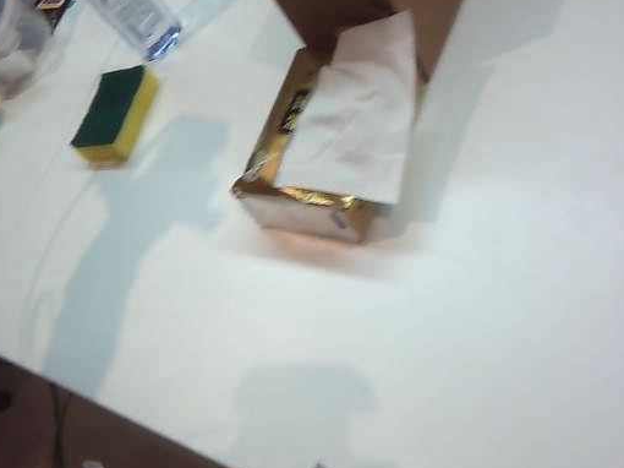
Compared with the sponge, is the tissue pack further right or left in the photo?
right
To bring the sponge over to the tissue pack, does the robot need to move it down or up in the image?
down
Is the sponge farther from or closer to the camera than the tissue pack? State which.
farther
